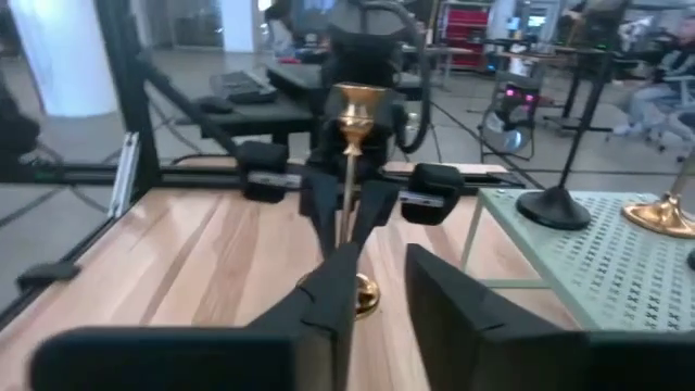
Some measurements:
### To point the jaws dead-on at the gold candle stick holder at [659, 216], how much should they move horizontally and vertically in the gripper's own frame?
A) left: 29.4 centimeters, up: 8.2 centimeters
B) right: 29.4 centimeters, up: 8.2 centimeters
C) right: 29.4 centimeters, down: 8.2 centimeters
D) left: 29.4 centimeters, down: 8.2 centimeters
C)

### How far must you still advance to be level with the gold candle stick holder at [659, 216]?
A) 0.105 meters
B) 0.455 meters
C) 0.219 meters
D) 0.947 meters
C)

